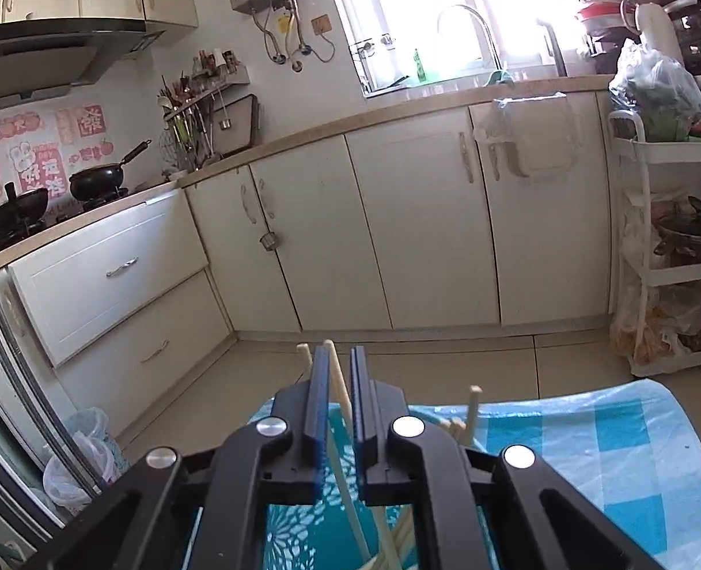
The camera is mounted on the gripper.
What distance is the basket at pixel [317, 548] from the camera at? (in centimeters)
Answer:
17.9 centimeters
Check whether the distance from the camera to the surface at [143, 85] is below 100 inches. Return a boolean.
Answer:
true
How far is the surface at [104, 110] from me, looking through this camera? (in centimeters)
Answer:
136.1 centimeters
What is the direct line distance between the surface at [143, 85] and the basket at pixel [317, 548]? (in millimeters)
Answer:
2216 millimeters
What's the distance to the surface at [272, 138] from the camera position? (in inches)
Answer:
62.6 inches
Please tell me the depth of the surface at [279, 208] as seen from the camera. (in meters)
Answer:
1.162 meters
